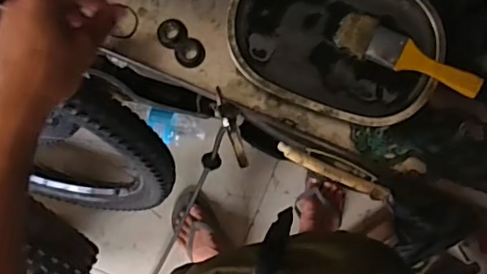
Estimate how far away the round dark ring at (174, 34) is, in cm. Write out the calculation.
Edge pixels: (156, 34), (187, 34)
True size ≈ 3.3 cm
Size in pixels = 187 − 156 = 31 px
Focal length ≈ 540 px
Depth = focal length × true size ÷ size in pixels = 540 × 3.3 ÷ 31 = 57.5 cm
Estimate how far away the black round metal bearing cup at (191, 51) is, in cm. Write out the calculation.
Edge pixels: (173, 53), (205, 53)
True size ≈ 3.4 cm
Size in pixels = 205 − 173 = 32 px
Depth = focal length × true size ÷ size in pixels = 540 × 3.4 ÷ 32 = 57.4 cm
